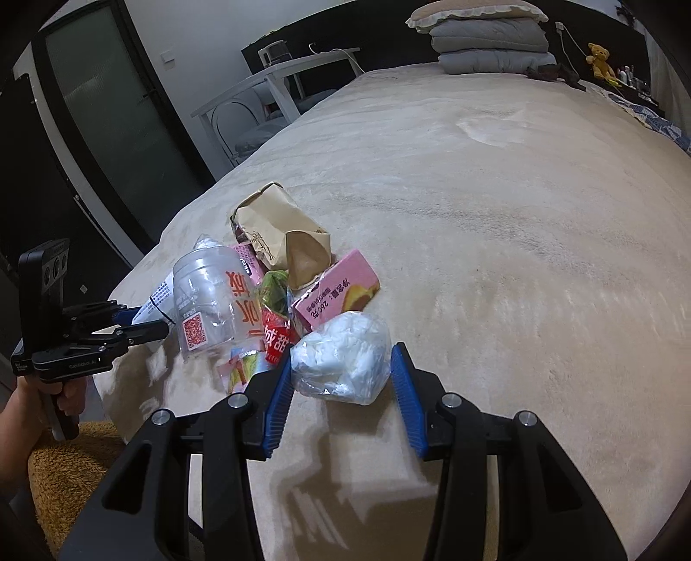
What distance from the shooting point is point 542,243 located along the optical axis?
168mm

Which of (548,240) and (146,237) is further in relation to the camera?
(146,237)

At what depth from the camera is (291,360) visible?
0.109 metres

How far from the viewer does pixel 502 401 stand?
0.120 meters

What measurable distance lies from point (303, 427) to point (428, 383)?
0.342 feet

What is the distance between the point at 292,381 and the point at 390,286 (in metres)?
0.115

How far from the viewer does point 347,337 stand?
0.111 meters

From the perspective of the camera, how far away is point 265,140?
1.146 meters

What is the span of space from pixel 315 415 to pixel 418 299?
106 mm

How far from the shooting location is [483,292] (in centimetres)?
16.6

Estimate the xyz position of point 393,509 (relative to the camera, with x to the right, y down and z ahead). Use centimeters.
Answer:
(2.8, 12.4, 10.6)

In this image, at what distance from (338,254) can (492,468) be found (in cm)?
20.3

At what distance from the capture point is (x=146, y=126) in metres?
1.021

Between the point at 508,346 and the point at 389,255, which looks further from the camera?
the point at 389,255

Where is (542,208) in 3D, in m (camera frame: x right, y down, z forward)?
(0.184, -0.072, 0.185)

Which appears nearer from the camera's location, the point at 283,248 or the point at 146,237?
the point at 283,248

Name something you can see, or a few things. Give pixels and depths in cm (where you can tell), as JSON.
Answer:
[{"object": "clear jar", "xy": [207, 302]}, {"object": "white packet", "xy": [160, 298], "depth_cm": 19.8}]

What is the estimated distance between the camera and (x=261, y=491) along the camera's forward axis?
13.2 cm
